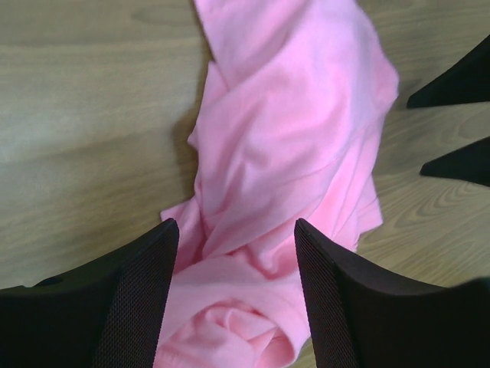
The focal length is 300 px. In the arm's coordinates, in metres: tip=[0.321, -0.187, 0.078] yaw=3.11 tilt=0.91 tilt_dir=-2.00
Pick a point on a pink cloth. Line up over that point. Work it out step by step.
Pink cloth: at (300, 93)
Spot straight below the gripper: (205, 209)
Error right in the image ~ 0.046 m
Error up in the image ~ 0.068 m
Image right, in the arm's axes = (cos(yaw), sin(yaw)) = (cos(3.11), sin(3.11)) = (-1.000, 0.032)
Image up, in the arm's axes = (-sin(yaw), cos(yaw)) = (-0.032, -1.000)
Move = error right * image right + error up * image up = 0.046 * (-1.000, 0.032) + 0.068 * (-0.032, -1.000) = (-0.048, -0.067) m
Target = tip + move = (0.321, -0.187) + (-0.048, -0.067) = (0.273, -0.254) m
Distance to move = sqrt((-0.048)**2 + (-0.067)**2) = 0.082 m
Lined up before the move (within 0.02 m)? 0.082 >= 0.02, so no
